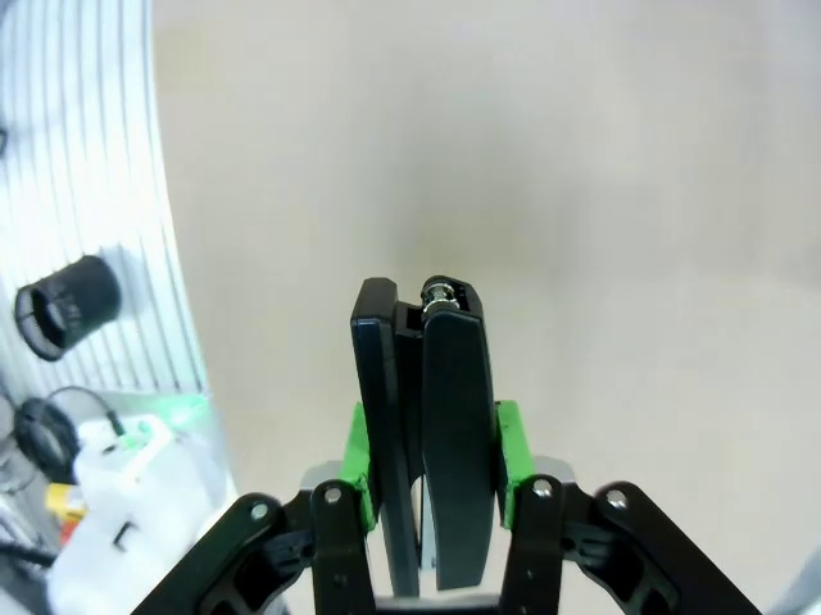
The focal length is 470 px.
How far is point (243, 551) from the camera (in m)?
0.086
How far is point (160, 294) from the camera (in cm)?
42.7
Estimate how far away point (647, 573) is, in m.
0.077
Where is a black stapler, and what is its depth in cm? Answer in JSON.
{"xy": [441, 399], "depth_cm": 11.7}
